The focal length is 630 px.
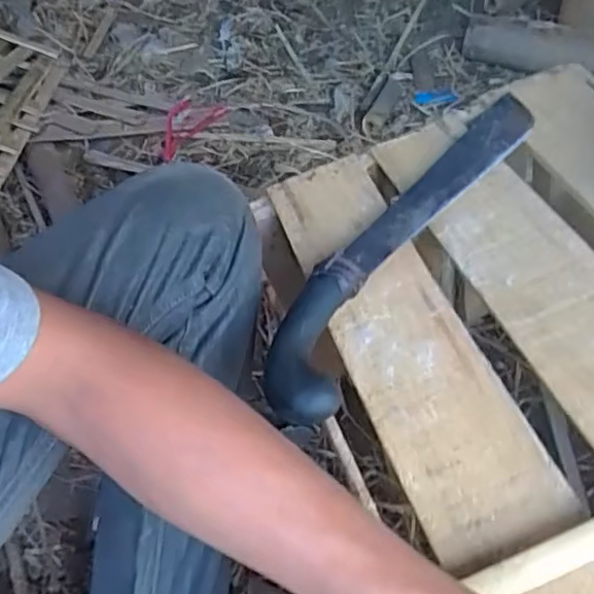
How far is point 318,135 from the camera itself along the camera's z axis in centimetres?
112.9

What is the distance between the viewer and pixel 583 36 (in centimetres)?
115.8

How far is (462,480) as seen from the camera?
39.5cm

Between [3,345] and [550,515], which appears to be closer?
[3,345]

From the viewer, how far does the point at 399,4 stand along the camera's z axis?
4.659ft

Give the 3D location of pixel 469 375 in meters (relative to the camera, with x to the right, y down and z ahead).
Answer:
(0.120, 0.054, 0.439)

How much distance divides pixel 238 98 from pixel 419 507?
98.3cm

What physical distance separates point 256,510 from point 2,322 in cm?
14.5

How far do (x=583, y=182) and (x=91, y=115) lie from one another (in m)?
0.873

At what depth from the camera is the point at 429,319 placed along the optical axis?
0.466 meters

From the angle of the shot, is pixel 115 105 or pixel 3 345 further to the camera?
pixel 115 105

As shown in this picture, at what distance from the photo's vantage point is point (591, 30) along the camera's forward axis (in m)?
1.148

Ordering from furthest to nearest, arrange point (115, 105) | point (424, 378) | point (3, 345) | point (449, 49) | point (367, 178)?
point (449, 49) > point (115, 105) > point (367, 178) > point (424, 378) > point (3, 345)

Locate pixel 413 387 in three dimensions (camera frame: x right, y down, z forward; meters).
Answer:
(0.081, 0.062, 0.440)

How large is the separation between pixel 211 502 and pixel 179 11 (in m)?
1.400

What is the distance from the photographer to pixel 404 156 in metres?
0.579

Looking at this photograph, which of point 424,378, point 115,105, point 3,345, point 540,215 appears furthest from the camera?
point 115,105

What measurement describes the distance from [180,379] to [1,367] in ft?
0.274

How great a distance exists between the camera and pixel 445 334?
457 millimetres

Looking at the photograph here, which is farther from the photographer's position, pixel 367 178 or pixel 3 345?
pixel 367 178

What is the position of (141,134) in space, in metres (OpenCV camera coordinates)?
(-0.273, -0.287, 1.112)

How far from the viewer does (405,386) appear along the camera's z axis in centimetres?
44.2

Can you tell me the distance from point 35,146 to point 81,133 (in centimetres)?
8.0
